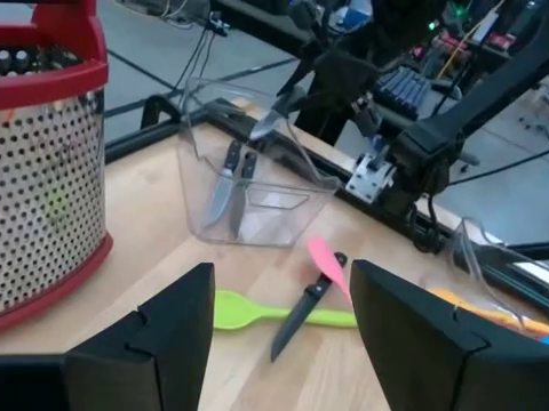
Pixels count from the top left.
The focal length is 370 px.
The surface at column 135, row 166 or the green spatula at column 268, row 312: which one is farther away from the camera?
the surface at column 135, row 166
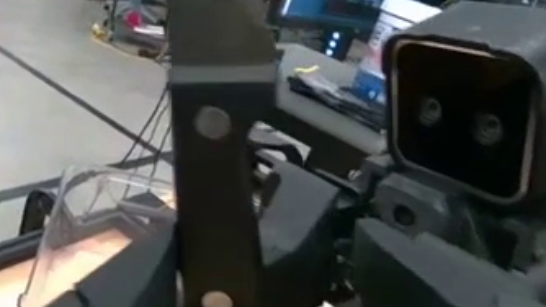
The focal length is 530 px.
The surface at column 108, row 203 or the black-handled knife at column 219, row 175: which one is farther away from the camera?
the surface at column 108, row 203
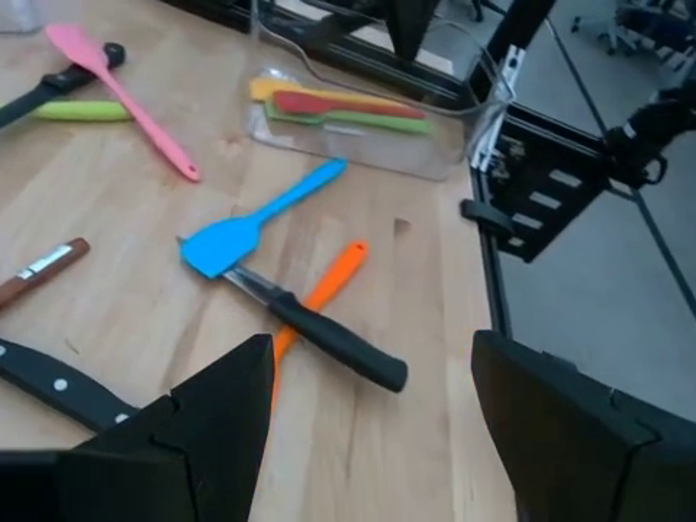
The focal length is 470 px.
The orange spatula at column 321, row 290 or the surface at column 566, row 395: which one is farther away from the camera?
the orange spatula at column 321, row 290
